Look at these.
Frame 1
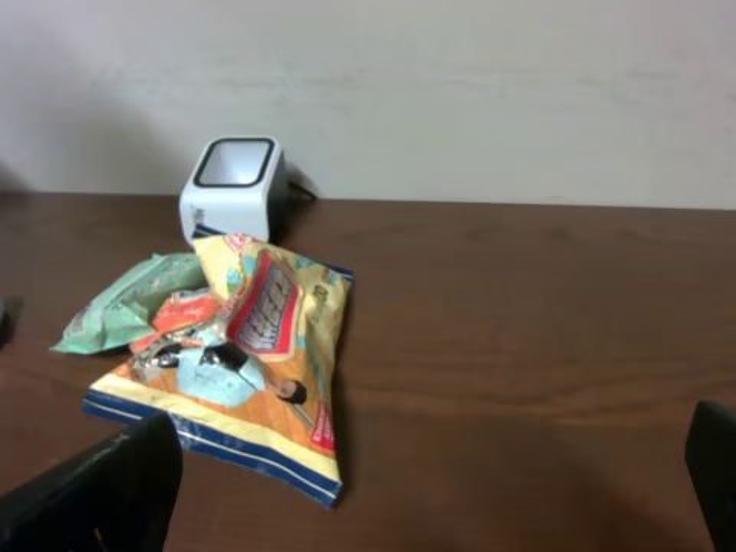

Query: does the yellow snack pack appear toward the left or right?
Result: left
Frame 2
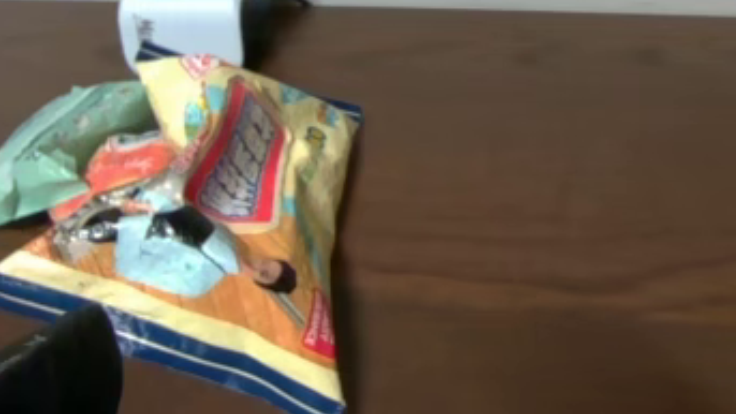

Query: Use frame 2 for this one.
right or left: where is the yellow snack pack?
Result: left
